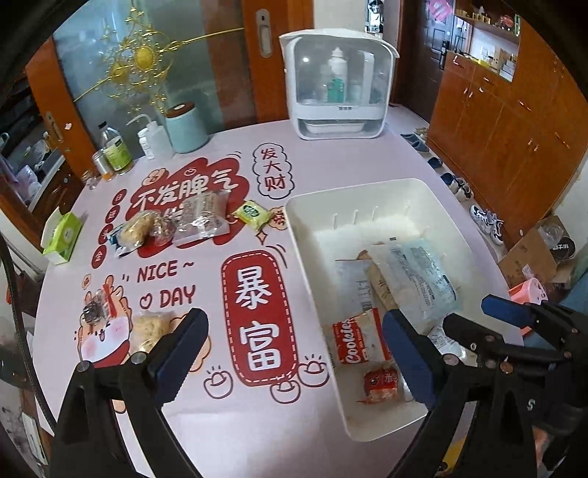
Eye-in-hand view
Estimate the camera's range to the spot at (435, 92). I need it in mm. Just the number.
1749
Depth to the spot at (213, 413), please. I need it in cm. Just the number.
22.7
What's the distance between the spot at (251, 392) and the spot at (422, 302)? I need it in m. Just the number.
0.246
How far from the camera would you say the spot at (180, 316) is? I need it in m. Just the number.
0.304
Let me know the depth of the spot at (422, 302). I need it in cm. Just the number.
24.5
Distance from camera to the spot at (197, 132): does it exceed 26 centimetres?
yes
